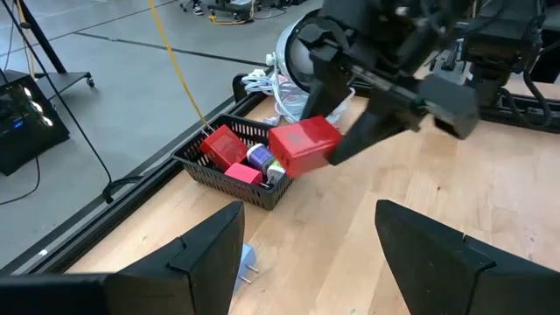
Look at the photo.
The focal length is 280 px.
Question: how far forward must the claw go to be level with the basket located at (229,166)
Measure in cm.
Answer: 26.1 cm

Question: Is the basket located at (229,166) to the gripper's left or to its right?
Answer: Left

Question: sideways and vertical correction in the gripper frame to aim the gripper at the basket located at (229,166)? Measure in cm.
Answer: Left: 8.2 cm, down: 8.3 cm

